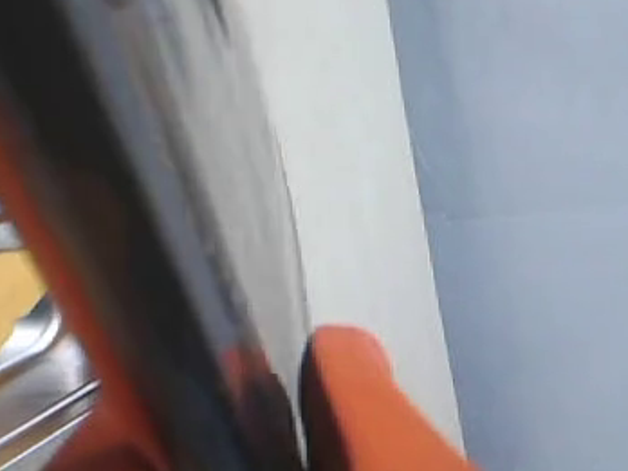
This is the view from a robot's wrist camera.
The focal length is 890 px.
<question>Give the depth of the spot at [488, 222] relative to the camera.</question>
<answer>729 millimeters</answer>
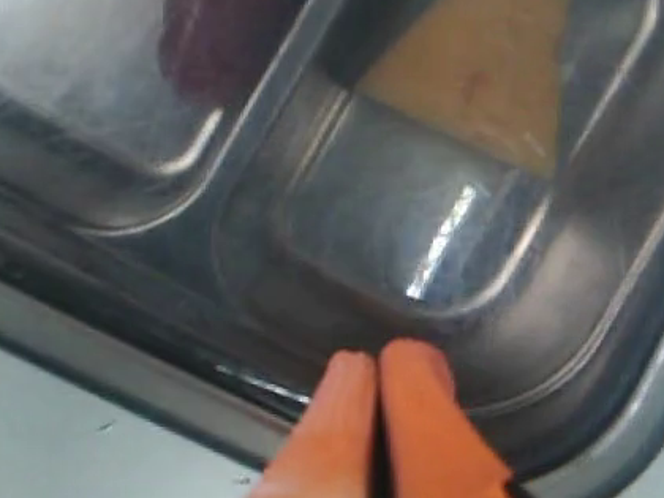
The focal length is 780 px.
<question>Give the depth of the spot at [57, 416] relative to the camera.</question>
<answer>209 millimeters</answer>
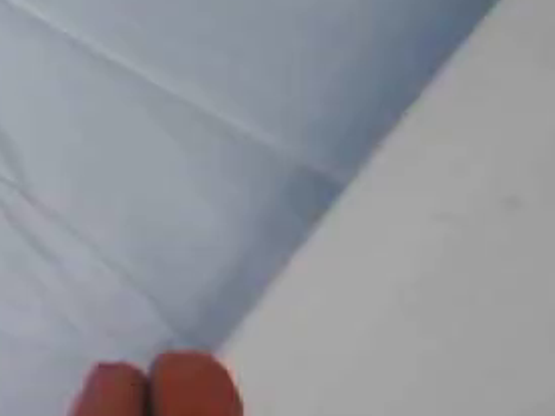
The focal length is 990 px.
<question>Give the depth of the spot at [55, 270] relative to the camera.</question>
<answer>842 millimeters</answer>
